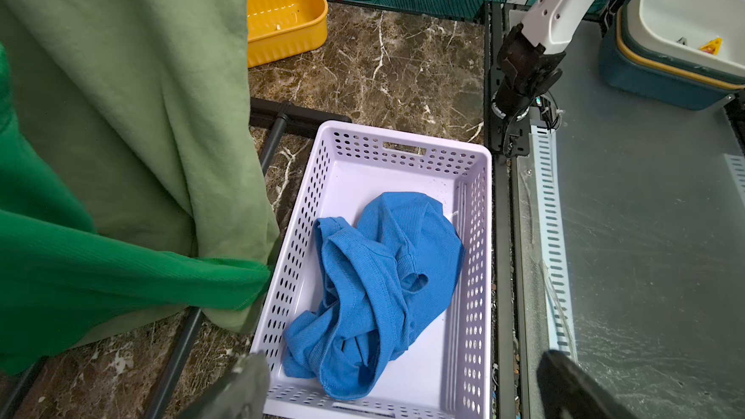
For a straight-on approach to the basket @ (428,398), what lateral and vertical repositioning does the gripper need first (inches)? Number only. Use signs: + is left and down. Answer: (-1.4, 11.2)
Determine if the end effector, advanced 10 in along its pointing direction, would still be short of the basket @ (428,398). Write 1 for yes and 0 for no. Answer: 0
